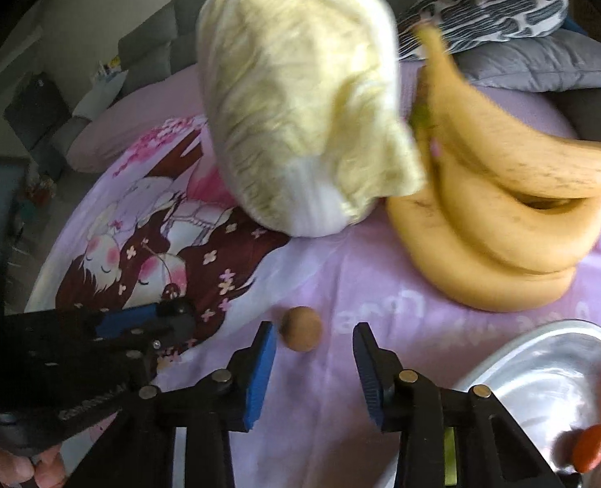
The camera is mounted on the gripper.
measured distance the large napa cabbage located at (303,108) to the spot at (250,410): 106 mm
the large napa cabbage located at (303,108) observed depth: 88 mm
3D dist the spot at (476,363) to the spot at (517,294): 51 mm
